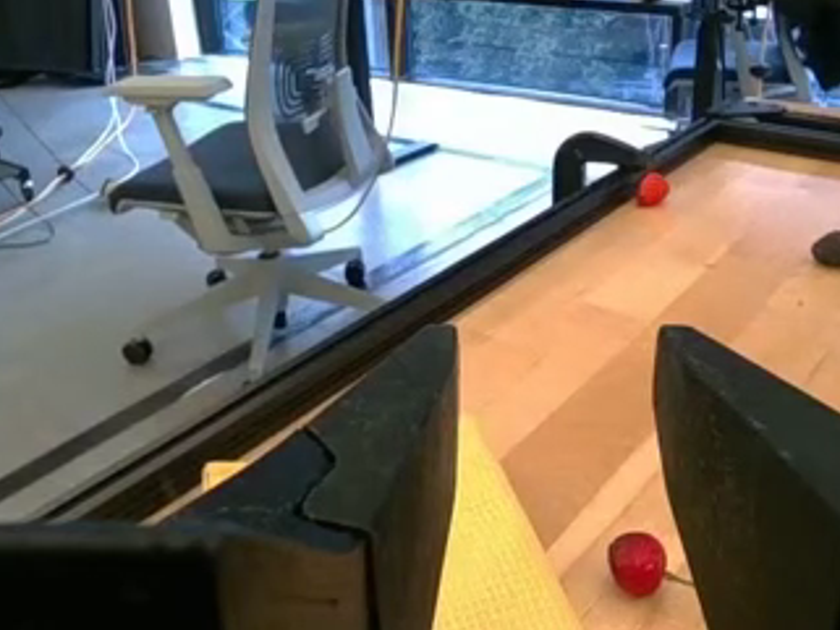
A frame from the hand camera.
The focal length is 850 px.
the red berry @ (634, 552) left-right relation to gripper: Right
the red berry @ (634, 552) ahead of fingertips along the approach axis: 6 in
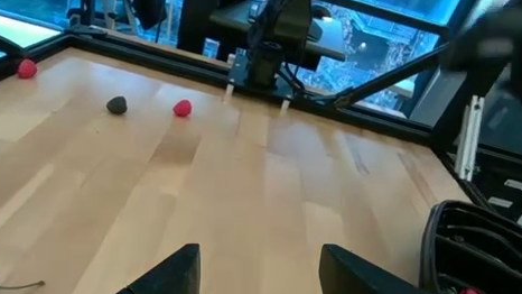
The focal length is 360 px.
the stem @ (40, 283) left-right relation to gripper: Left
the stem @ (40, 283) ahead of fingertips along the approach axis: 5 in
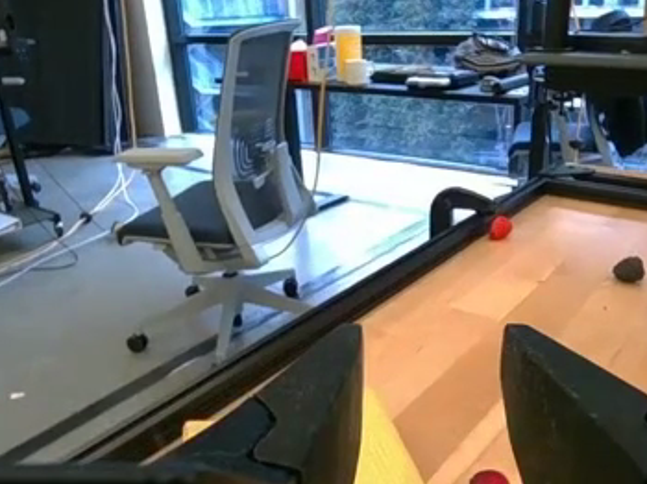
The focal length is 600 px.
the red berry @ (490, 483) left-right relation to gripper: Right
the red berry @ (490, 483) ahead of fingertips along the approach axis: 6 in
